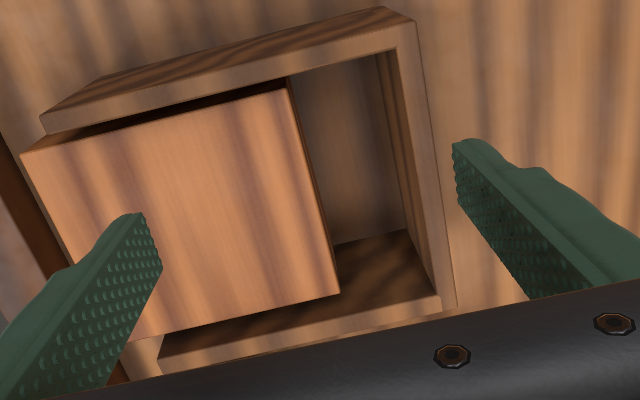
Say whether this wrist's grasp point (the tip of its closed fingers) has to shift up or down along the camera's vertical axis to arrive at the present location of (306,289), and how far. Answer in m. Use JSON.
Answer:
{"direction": "down", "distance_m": 0.062}

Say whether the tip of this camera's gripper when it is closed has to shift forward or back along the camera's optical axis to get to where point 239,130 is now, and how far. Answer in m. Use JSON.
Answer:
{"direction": "forward", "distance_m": 0.137}

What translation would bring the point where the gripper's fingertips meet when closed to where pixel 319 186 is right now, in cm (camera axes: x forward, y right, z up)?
(25.1, 0.6, 1.4)

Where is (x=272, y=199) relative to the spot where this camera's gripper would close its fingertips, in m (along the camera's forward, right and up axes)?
(0.158, -0.025, 0.003)

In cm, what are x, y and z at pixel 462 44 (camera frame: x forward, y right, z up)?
(40.3, 11.1, 12.1)

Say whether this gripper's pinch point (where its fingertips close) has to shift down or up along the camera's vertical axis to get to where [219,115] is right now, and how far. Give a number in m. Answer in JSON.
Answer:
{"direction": "up", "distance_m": 0.055}

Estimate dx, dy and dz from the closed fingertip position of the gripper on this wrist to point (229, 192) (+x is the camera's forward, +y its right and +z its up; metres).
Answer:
(0.154, -0.053, 0.008)

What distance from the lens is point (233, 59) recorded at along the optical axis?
31.4 centimetres

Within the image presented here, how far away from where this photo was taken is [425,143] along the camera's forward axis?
1.043 ft

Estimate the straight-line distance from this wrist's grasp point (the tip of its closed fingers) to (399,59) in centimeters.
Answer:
14.7

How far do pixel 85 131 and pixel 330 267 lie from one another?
0.613 feet

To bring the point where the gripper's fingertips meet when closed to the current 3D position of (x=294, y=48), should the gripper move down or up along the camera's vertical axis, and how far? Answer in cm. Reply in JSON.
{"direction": "up", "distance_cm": 8.9}

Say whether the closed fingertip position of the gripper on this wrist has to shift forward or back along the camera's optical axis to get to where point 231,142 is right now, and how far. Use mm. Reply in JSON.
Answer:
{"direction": "forward", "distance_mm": 140}

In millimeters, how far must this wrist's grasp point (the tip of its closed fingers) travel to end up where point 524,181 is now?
79

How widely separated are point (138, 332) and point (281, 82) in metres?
0.211

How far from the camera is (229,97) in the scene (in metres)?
0.325

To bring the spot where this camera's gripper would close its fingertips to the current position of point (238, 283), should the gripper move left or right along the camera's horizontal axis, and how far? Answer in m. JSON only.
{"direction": "left", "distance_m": 0.052}

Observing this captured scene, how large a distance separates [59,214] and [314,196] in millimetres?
167

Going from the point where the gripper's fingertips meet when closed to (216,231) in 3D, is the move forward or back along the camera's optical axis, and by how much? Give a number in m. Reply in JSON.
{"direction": "forward", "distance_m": 0.166}

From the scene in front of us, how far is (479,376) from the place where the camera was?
63mm
